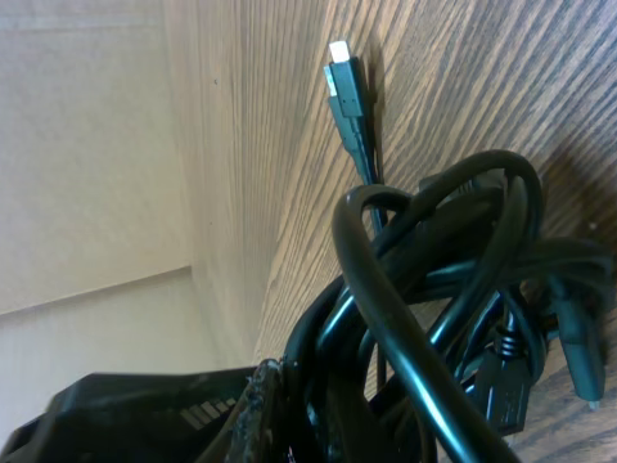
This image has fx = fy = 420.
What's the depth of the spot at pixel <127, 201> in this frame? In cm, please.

Estimated at 80.1 centimeters.

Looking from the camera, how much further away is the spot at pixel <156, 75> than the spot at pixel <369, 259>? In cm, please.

About 53.7 centimeters further away.

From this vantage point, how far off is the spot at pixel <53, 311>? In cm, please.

It's 102.9 centimeters away.

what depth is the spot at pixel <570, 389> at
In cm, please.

The camera is 12.9 centimeters from the spot at pixel <570, 389>.

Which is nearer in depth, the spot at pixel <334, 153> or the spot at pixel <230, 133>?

The closer one is the spot at pixel <334, 153>.

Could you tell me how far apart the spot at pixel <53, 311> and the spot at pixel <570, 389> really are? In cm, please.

About 115.3 centimeters, straight-line.

